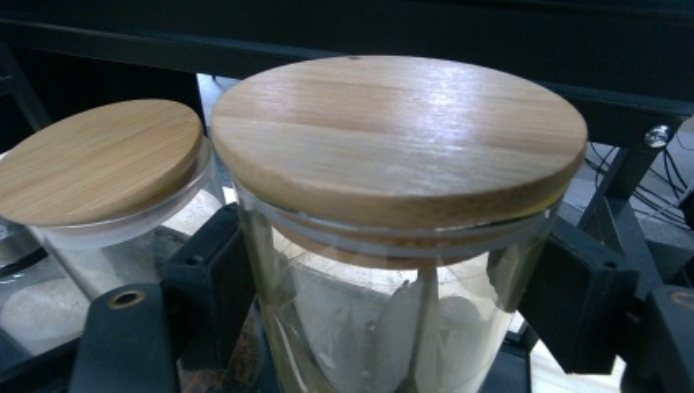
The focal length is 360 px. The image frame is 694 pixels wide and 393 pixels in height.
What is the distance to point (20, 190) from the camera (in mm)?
108

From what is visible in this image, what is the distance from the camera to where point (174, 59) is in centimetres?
19.5

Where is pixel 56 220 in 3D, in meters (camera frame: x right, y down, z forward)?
(-0.083, 0.007, 0.101)

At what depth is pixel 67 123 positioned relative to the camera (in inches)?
5.39

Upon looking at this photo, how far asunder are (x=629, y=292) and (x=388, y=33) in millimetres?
125

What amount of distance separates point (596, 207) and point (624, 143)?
35mm

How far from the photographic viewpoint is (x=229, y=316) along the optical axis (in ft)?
0.256

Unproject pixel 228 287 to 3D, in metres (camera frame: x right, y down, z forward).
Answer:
(-0.025, 0.019, 0.076)

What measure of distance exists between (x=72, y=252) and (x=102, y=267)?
0.033 feet

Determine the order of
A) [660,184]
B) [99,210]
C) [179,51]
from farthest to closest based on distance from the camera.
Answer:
[660,184] → [179,51] → [99,210]

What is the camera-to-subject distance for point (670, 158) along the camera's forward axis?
1569 mm

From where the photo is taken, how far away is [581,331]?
0.071 meters

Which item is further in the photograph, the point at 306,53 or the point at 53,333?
the point at 53,333

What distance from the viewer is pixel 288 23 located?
16.2 centimetres

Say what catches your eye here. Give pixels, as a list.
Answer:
- leaf jar [392, 271]

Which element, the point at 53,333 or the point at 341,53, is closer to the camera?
the point at 341,53

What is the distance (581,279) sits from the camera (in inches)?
2.73

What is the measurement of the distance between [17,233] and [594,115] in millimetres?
256
